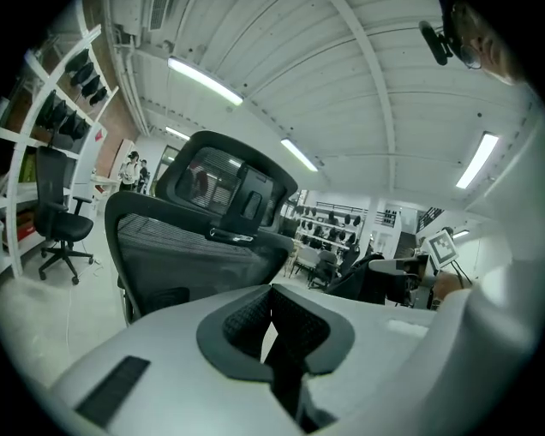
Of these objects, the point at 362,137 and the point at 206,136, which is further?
the point at 362,137

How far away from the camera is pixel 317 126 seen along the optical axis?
2037 millimetres

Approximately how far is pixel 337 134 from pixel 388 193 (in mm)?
2356

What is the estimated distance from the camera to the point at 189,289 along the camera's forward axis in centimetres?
31.3

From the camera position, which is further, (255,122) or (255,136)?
(255,136)

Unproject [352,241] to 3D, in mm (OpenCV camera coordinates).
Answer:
(1972, 569, 2876)

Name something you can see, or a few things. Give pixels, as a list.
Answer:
- mesh backrest [196,247]

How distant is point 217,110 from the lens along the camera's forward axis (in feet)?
7.46

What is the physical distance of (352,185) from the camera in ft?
12.05

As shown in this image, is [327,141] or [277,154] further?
[277,154]

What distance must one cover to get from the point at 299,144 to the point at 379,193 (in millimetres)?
2633

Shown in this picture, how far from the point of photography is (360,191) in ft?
11.50

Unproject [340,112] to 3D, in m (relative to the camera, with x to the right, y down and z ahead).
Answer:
(1.051, -1.633, 1.545)

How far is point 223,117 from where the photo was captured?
2.53 meters

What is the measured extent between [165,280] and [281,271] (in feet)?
9.50

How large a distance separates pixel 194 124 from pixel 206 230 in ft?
14.48

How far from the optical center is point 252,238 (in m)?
0.27

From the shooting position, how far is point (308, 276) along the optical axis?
10.269 feet
